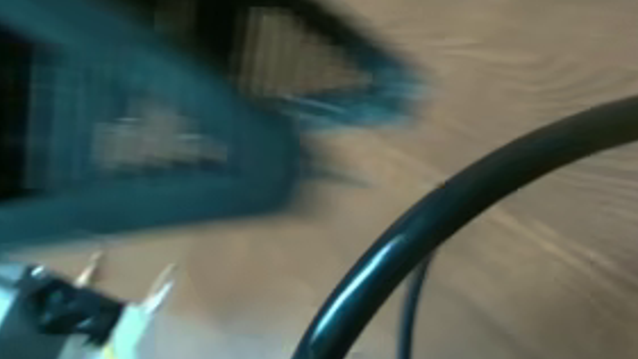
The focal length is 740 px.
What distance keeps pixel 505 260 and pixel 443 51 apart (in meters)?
0.260

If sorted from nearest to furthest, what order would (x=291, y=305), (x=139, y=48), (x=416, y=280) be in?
(x=139, y=48) < (x=416, y=280) < (x=291, y=305)

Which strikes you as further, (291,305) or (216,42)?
(291,305)

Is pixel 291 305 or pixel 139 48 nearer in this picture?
pixel 139 48

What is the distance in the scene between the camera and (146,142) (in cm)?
13.3

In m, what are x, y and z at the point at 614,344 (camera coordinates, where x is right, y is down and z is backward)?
(0.168, 0.094, -0.429)

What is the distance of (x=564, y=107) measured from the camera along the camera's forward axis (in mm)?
547

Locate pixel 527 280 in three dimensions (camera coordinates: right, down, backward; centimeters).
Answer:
(14.0, 6.7, -50.2)

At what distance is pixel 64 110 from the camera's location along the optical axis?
133 mm

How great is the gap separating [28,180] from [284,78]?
0.096m

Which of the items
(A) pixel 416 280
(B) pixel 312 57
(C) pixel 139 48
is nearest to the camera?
(C) pixel 139 48

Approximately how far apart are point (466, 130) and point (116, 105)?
1.723 feet

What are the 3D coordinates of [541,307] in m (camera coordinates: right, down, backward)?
(0.143, 0.082, -0.482)

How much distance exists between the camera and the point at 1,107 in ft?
0.427

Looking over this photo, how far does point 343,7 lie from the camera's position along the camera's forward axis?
3.124 ft

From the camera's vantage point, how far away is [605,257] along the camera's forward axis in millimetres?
460

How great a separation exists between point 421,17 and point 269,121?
688 mm

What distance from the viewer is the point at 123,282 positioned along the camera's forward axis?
3.360ft

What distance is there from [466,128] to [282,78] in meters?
0.439

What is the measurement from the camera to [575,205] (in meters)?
0.497

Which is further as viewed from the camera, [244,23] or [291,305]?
[291,305]

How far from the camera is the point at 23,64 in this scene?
0.130 meters

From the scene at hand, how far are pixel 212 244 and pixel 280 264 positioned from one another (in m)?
0.200
